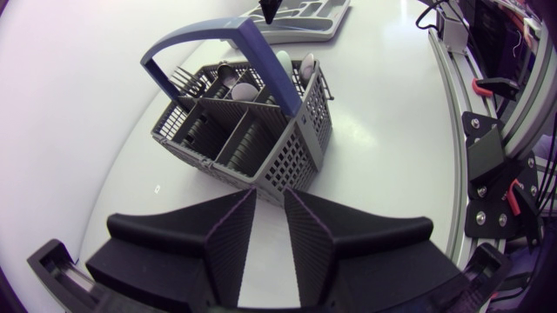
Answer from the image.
The photo places the spot at pixel (264, 21) at a depth of 0.514 metres.
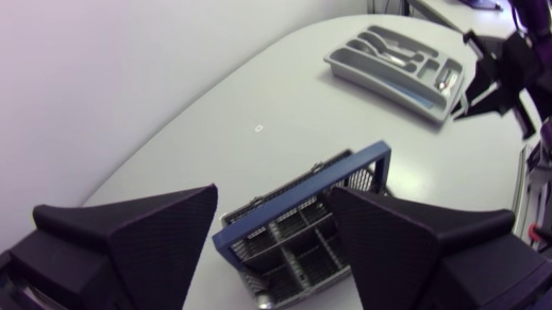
The photo places the spot at pixel (354, 83) at a depth of 0.609 metres.
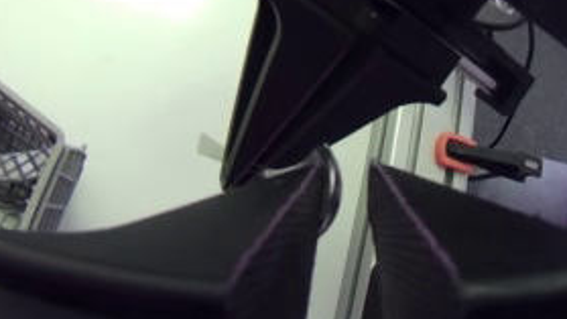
The photo places the spot at pixel (202, 100) at a depth of 0.341 metres.
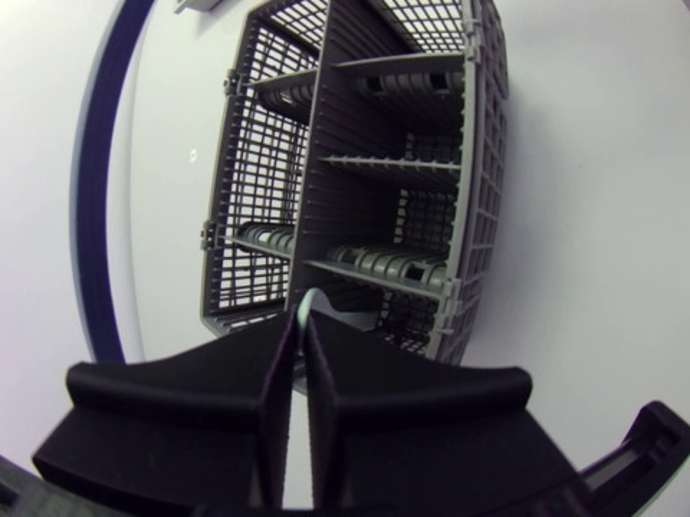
The photo places the spot at pixel (229, 323) at a depth of 0.199 metres.
